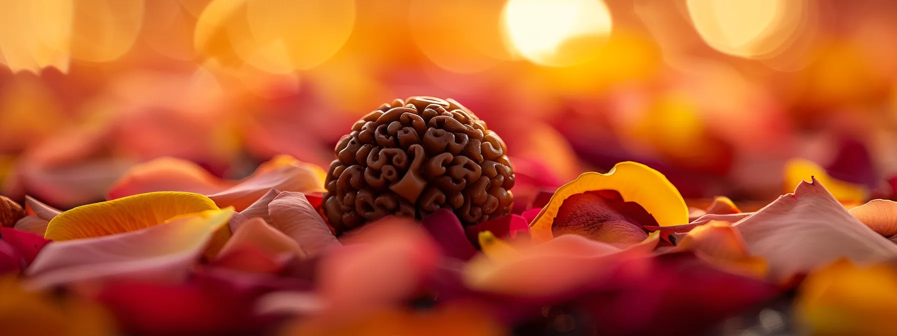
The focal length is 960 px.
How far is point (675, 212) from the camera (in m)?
0.119
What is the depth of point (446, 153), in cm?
11.6
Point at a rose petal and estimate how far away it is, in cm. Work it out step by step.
Position in the image: (221, 187)
Endpoints: (116, 184), (324, 176)
Span in pixels = √((324 - 116)² + (184 - 176)²) = 208 px
True span ≈ 3.1 cm
Depth = focal length × true span / span in pixels = 960 × 3.1 / 208 = 14.3 cm
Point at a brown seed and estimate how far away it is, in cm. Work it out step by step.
Position in the image: (419, 167)
Endpoints: (327, 174), (507, 158)
Span in pixels = √((507 - 327)² + (174 - 158)²) = 181 px
True span ≈ 2.2 cm
Depth = focal length × true span / span in pixels = 960 × 2.2 / 181 = 11.7 cm
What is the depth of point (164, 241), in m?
0.103
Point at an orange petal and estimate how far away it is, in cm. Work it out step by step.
Position in the image: (129, 253)
Endpoints: (25, 272), (224, 226)
Span in pixels = √((224 - 25)² + (272 - 226)²) = 204 px
True span ≈ 2.1 cm
Depth = focal length × true span / span in pixels = 960 × 2.1 / 204 = 9.9 cm
